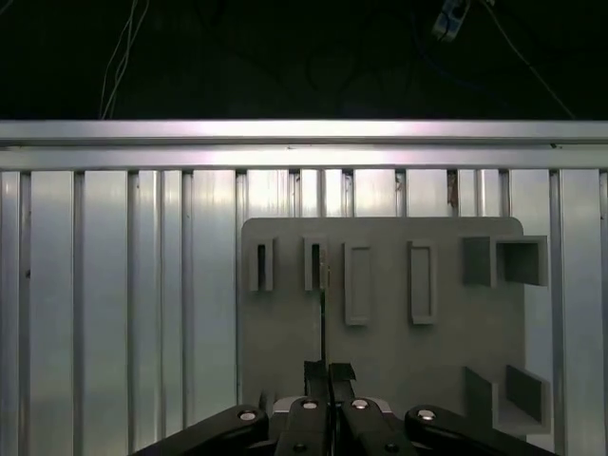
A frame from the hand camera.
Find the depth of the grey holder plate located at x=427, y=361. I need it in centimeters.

Approximately 27.2 cm

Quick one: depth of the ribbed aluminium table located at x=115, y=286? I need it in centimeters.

Approximately 27.4 cm

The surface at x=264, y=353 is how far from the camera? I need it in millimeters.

Approximately 271 mm

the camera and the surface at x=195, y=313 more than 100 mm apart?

Yep

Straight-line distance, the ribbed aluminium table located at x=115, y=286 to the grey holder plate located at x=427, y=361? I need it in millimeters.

Approximately 235 mm

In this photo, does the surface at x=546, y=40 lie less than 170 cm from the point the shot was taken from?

Yep

